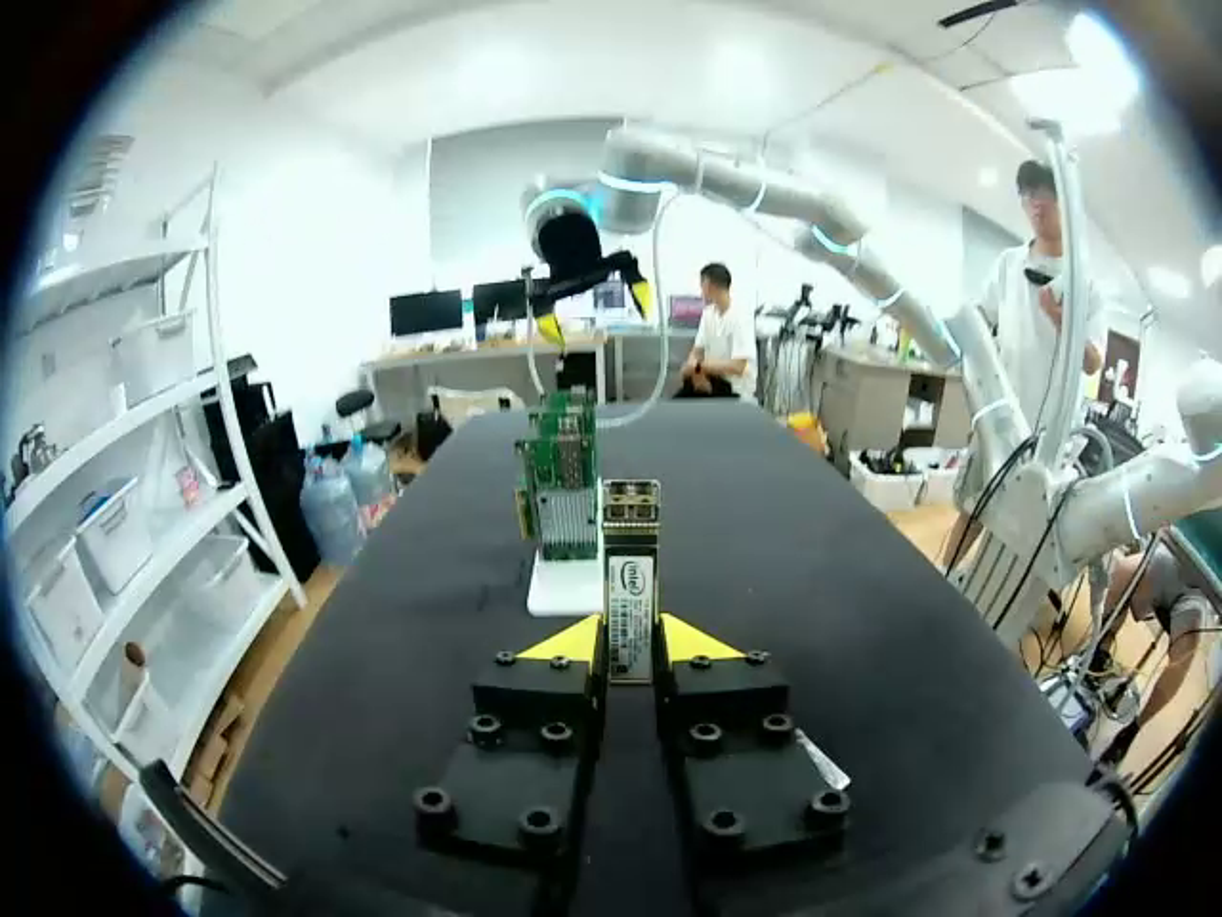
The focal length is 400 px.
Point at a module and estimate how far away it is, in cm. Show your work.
Position in the image: (558, 488)
Edge pixels: (521, 477), (595, 475)
Size in the image = √((595 − 521)² + (477 − 475)²) = 74 px
True size ≈ 6.2 cm
Depth = focal length × true size ÷ size in the image = 400 × 6.2 ÷ 74 = 33.5 cm
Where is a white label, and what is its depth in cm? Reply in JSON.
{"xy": [631, 574], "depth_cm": 11.1}
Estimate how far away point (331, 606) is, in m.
0.318
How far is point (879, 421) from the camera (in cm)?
192.5
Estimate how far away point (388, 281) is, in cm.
259.3
